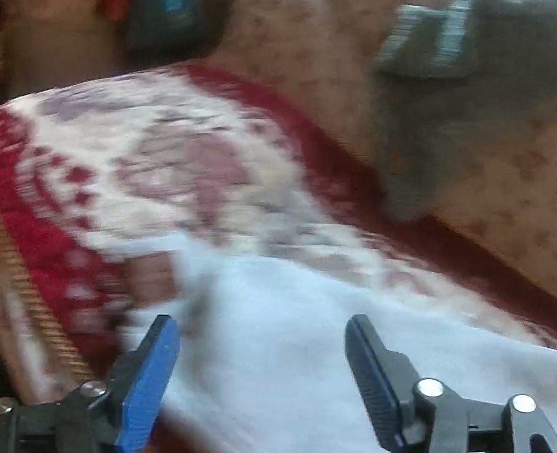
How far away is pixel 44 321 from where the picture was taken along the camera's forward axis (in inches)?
8.82

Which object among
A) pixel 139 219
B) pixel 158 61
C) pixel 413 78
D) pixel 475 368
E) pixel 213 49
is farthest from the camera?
pixel 158 61

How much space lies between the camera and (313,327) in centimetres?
23.1

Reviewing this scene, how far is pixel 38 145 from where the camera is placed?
0.963ft

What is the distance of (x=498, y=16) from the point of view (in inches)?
15.51

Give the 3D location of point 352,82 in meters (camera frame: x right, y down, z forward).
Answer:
(0.134, -0.258, 0.556)

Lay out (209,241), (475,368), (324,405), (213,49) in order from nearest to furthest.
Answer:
(324,405) → (475,368) → (209,241) → (213,49)

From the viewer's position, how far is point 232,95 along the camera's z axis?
1.759 ft

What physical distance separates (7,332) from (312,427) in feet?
0.87

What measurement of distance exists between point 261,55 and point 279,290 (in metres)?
0.58

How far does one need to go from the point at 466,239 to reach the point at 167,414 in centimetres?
48.0

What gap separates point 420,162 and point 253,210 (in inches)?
10.55

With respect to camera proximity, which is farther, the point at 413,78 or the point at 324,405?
the point at 413,78

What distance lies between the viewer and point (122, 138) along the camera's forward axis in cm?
35.2

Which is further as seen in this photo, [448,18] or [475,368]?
[448,18]

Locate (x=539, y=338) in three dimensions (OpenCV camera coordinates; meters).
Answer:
(0.356, 0.148, 0.336)

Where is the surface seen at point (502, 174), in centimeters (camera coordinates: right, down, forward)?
(36.4, -8.5, 45.6)

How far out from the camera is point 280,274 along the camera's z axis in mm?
258

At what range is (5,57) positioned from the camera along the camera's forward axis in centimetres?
79.8

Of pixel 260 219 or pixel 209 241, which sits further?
pixel 260 219

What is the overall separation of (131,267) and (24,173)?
180mm

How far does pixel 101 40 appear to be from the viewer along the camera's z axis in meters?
0.90

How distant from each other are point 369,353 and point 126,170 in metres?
0.32
